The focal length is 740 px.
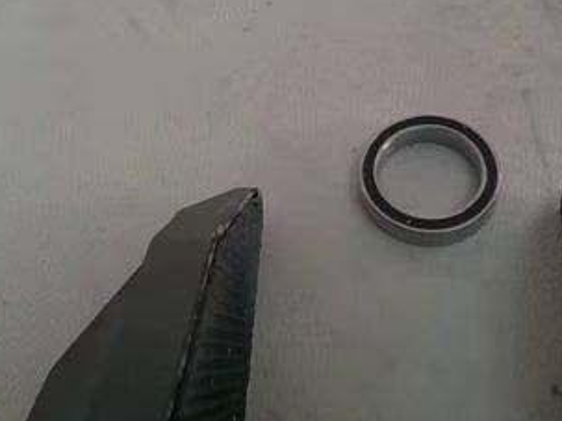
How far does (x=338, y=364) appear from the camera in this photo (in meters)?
0.097

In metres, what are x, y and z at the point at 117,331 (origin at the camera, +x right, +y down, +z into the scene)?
(-0.016, 0.012, 0.074)

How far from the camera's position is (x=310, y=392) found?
3.77 inches

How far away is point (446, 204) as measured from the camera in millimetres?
107

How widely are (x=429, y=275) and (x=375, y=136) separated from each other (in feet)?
0.082

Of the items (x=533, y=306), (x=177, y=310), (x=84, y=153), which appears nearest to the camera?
(x=177, y=310)

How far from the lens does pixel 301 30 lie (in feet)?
0.417

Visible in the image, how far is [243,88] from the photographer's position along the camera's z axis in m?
0.122

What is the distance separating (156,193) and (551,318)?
0.197 feet

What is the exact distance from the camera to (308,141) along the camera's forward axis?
4.53 inches

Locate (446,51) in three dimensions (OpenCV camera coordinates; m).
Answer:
(0.028, -0.027, 0.121)

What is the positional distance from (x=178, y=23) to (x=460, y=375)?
0.078 meters

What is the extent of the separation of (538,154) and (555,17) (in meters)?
0.030

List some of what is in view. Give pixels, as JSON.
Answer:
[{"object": "small dark-edged silver ring", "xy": [429, 178]}]

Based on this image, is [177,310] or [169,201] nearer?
[177,310]

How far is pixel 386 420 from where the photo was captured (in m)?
0.093

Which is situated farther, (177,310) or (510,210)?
(510,210)

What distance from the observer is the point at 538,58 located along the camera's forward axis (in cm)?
11.8
